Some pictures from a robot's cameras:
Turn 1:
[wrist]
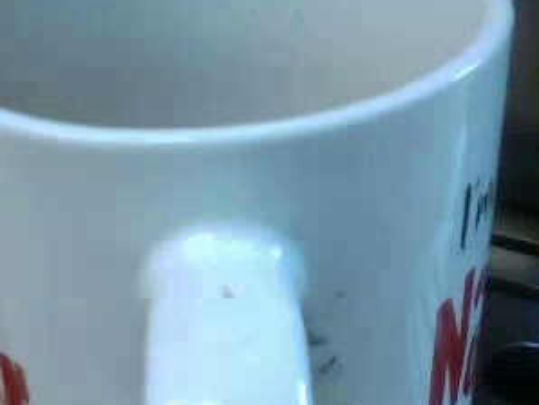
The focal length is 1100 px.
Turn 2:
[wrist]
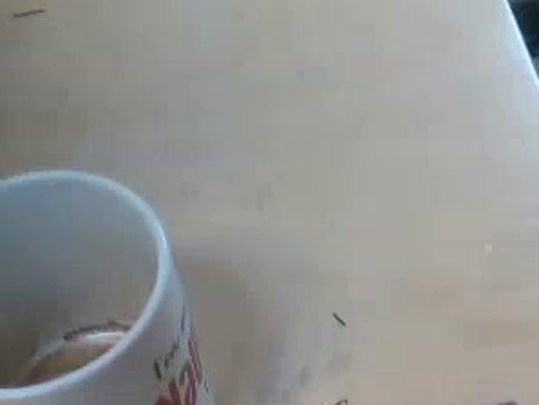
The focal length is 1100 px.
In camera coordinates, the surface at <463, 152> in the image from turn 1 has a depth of 14.2 centimeters.
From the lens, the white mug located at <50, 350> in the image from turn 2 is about 39.5 centimeters away.
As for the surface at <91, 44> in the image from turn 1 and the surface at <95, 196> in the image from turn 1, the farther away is the surface at <91, 44> in the image from turn 1.
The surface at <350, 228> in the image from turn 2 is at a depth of 43.9 centimeters.
